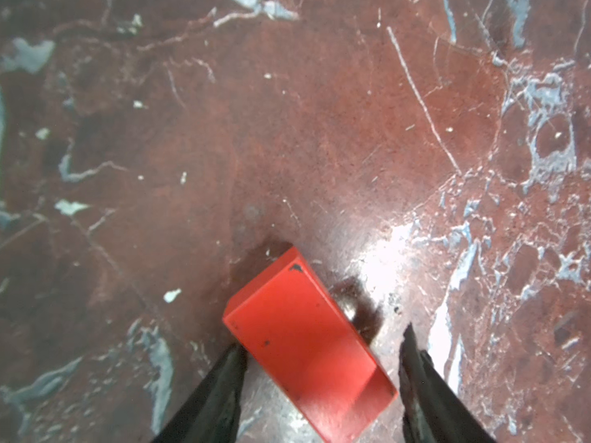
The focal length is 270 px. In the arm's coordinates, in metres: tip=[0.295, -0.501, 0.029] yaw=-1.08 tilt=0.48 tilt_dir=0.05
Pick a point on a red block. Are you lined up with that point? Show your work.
Red block: pixel (302, 335)
Going straight down, the gripper lands at: (321, 352)
Gap right in the picture ≈ -0.007 m
Gap up in the picture ≈ 0.010 m
Picture right, in the arm's axes = (cos(yaw), sin(yaw)) = (cos(-1.08), sin(-1.08)) = (0.471, -0.882)
Picture up, in the arm's axes = (-sin(yaw), cos(yaw)) = (0.882, 0.471)
Move = gap right × picture right + gap up × picture up = -0.007 × (0.471, -0.882) + 0.010 × (0.882, 0.471) = (0.006, 0.011) m
New position = tip + move = (0.295, -0.501) + (0.006, 0.011) = (0.301, -0.490) m
Distance to move = √(0.006² + 0.011²) = 0.013 m
Lined up (within 0.02 m)? 0.013 < 0.02, so yes
